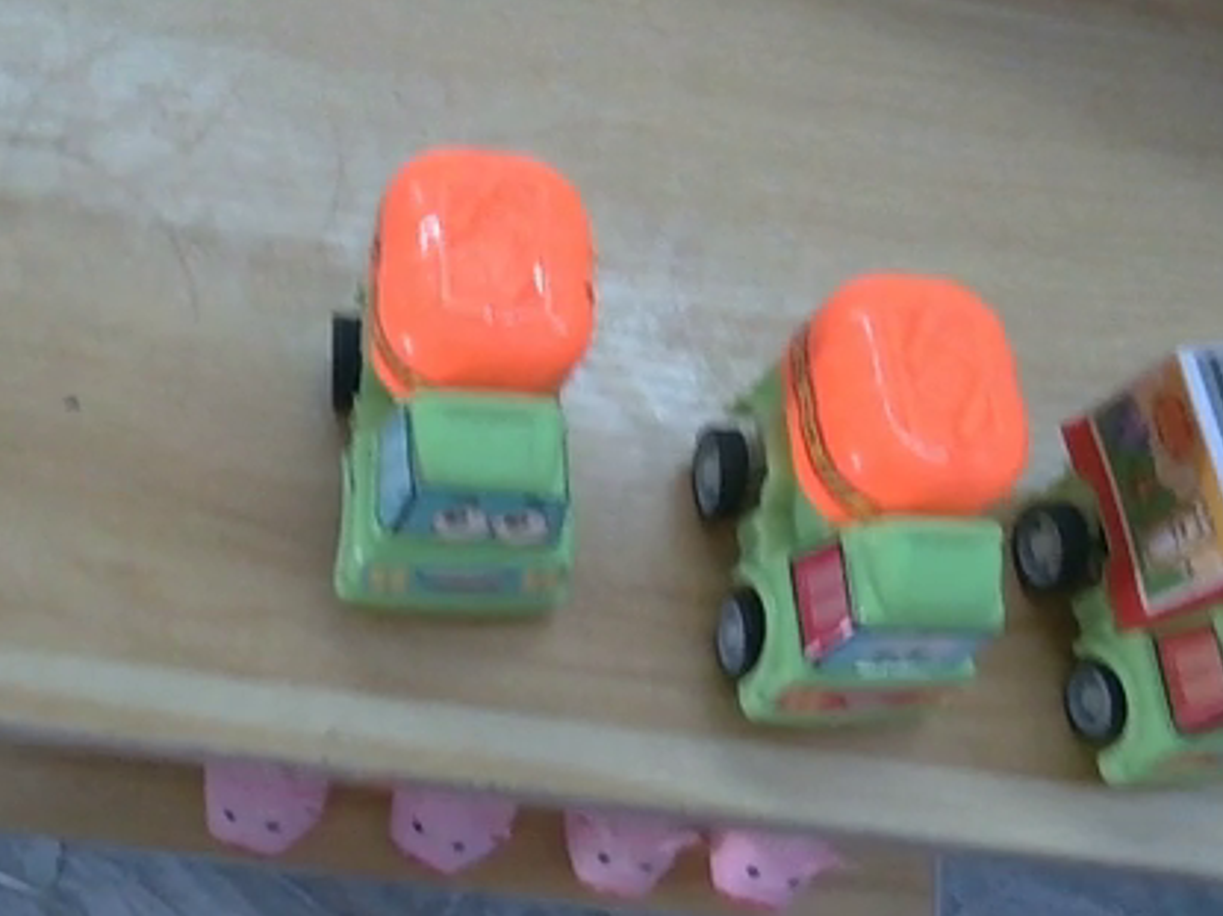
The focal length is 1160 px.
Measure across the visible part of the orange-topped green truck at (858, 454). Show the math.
Real size ≈ 5.3 cm
Edges: (834, 295), (898, 714)
Size in the image = √((898 - 834)² + (714 - 295)²) = 424 px
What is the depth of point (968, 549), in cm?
13.2
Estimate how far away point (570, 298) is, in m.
0.130
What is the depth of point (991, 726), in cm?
15.7
